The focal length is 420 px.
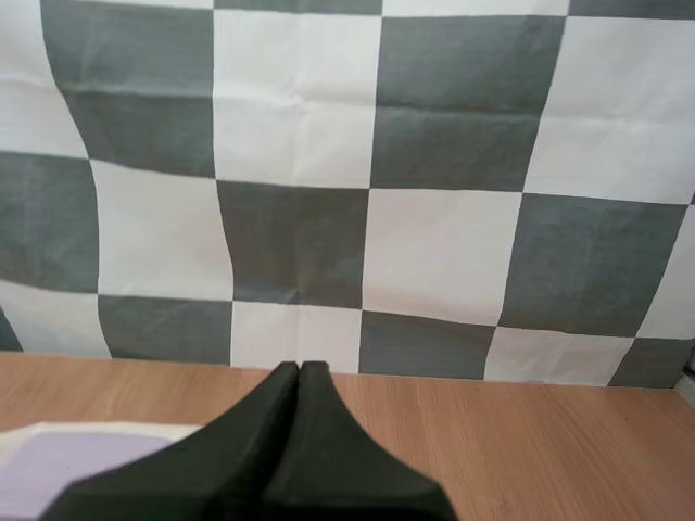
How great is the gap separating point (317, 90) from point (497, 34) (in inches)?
6.51

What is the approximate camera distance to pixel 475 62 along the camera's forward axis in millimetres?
370

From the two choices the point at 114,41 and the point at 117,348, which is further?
the point at 117,348

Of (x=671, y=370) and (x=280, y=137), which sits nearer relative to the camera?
(x=280, y=137)

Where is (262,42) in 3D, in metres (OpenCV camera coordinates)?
(-0.081, -0.205, 0.385)

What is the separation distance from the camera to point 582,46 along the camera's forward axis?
36.0 centimetres

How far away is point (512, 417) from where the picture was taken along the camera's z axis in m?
0.468

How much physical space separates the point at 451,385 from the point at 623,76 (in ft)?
1.198

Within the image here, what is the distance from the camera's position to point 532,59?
36.6cm

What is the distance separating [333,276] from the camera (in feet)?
1.577

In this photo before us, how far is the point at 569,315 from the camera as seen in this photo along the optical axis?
1.547ft

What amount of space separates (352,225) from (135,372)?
1.013 ft

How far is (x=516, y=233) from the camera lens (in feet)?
1.446

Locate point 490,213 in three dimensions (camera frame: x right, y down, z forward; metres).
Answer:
(0.145, -0.053, 0.434)

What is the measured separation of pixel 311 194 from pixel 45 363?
37.8cm

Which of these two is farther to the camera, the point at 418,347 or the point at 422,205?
the point at 418,347

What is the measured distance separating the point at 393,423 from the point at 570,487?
0.569ft

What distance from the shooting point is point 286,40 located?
1.256 ft

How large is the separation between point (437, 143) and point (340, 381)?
29.1 cm

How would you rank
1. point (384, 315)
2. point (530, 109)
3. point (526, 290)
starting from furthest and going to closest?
point (384, 315) → point (526, 290) → point (530, 109)

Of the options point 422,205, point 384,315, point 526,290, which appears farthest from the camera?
point 384,315

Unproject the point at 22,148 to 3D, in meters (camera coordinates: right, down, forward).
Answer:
(-0.349, -0.124, 0.444)

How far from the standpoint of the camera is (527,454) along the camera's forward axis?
420 millimetres
